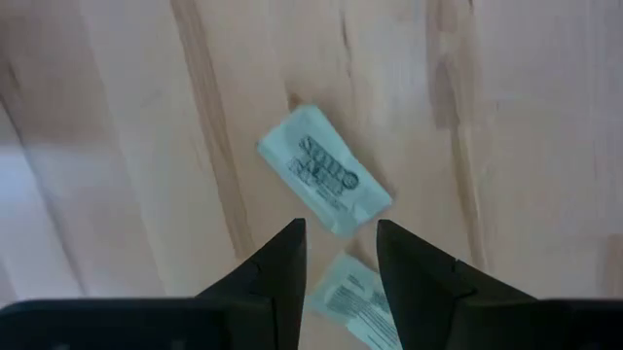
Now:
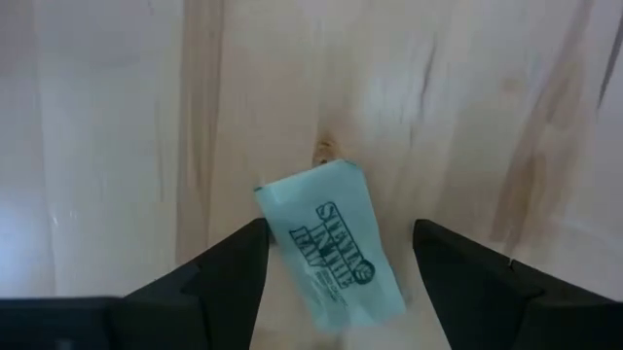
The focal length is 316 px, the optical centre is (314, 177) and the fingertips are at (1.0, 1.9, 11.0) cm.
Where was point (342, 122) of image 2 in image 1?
[299, 80]
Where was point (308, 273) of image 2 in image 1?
[310, 192]
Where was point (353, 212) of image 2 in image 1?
[328, 139]
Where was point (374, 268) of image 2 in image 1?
[357, 176]
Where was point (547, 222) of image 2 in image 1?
[473, 101]
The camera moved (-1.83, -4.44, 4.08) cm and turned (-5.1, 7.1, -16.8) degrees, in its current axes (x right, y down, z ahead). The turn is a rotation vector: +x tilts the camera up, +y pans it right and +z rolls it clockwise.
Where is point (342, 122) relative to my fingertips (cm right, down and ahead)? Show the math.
In image 1: (299, 80)
Lens distortion: small
Corrected for the turn = (299, 80) rotated by (5.1, -7.1, 16.8) degrees = (293, 42)
Shift in y = 42 - 122 = -80 px
Pixels from centre = 42 - 177 = -135 px
Depth = (focal length × move down - pixels from centre × move ahead) / shift = (316 × (-4.44) - (-135) × 4.08) / (-80) = (-1403.04 - (-550.8)) / (-80) = -852.24 / (-80) = 10.7 cm
Right of the camera = (x - centre x) × depth / focal length = (342 - 314) × 10.7 / 316 = 0.9 cm
Down from the camera = (y - centre y) × depth / focal length = (122 - 177) × 10.7 / 316 = -1.9 cm
From the fingertips = (right, down, depth) - fingertips = (0.9, -1.9, 10.7) - (1.0, 1.9, 11.0) = (-0.1, -3.8, -0.3) cm
Between the fingers? no
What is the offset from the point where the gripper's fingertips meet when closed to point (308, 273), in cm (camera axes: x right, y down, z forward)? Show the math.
In image 1: (310, 192)
Lens distortion: small
Corrected for the turn = (310, 192) rotated by (5.1, -7.1, 16.8) degrees = (271, 157)
Shift in y = 157 - 273 = -116 px
Pixels from centre = 157 - 177 = -20 px
Depth = (focal length × move down - pixels from centre × move ahead) / shift = (316 × (-4.44) - (-20) × 4.08) / (-116) = (-1403.04 - (-81.6)) / (-116) = -1321.44 / (-116) = 11.4 cm
Right of the camera = (x - centre x) × depth / focal length = (308 - 314) × 11.4 / 316 = -0.2 cm
Down from the camera = (y - centre y) × depth / focal length = (273 - 177) × 11.4 / 316 = 3.5 cm
From the fingertips = (right, down, depth) - fingertips = (-0.2, 3.5, 11.4) - (1.0, 1.9, 11.0) = (-1.2, 1.6, 0.4) cm
Between the fingers? maybe
